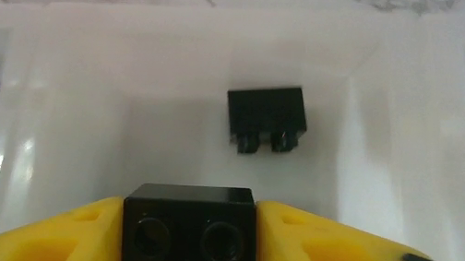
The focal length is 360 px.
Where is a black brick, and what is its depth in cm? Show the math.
Pixel: (189, 232)
Endpoints: (122, 240), (256, 240)
Span in the image = 256 - 122 = 134 px
Actual span ≈ 3.1 cm
Depth = focal length · actual span / span in the image = 360 · 3.1 / 134 = 8.3 cm
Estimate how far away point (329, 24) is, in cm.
11.4
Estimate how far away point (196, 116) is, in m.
0.185
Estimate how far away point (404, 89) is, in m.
0.104
